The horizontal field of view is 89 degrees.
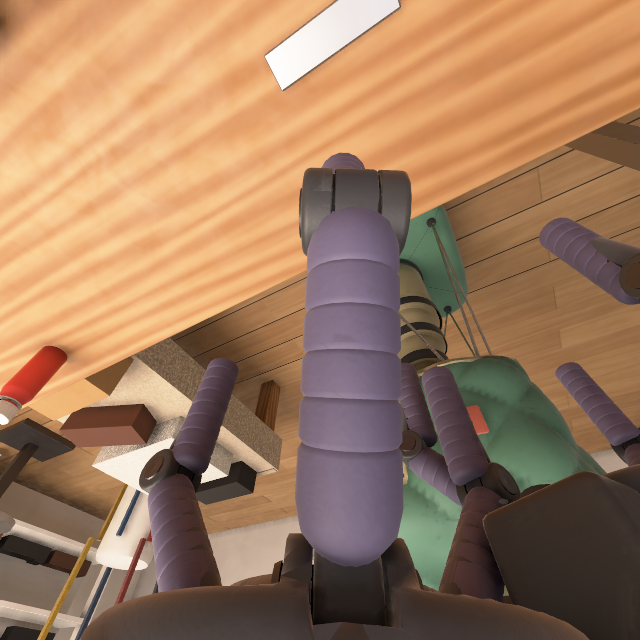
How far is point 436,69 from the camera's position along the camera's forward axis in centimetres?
22.8

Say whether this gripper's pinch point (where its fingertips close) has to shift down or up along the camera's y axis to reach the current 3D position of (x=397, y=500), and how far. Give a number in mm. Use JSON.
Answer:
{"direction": "down", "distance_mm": 20}

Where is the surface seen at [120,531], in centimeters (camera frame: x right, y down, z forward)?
(-111.4, 118.1, 179.7)

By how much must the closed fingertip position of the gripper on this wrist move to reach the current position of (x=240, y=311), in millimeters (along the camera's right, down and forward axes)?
(-359, -39, 1301)

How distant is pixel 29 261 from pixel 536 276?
1.52 metres

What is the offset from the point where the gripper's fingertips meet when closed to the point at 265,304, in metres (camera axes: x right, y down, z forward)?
(-0.243, -0.069, 1.274)

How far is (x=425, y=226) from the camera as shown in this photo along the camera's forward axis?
970mm

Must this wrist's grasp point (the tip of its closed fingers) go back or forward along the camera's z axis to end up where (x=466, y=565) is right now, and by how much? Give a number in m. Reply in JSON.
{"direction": "back", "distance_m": 0.050}

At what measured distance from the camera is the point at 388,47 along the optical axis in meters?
0.22

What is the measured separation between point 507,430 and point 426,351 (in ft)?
1.04

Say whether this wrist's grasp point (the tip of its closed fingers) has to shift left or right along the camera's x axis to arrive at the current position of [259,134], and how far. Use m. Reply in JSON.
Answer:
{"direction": "left", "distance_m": 0.053}

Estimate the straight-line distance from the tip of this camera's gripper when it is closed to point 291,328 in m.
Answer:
1.36

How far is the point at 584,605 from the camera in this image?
0.06 meters

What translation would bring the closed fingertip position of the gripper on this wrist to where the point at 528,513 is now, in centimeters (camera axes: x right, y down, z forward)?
(4.4, 4.4, -5.4)

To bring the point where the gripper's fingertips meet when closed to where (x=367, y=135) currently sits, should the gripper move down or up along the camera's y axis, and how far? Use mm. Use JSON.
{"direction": "up", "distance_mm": 147}

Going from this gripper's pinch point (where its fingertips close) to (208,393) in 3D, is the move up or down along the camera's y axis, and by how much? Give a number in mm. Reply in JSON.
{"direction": "down", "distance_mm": 28}

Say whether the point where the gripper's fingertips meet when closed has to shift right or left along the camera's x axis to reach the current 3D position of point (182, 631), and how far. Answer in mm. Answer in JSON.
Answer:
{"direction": "left", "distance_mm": 19}

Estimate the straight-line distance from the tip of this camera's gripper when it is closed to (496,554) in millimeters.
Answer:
85

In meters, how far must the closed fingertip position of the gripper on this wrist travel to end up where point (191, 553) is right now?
0.09

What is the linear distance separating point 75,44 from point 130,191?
9.9cm
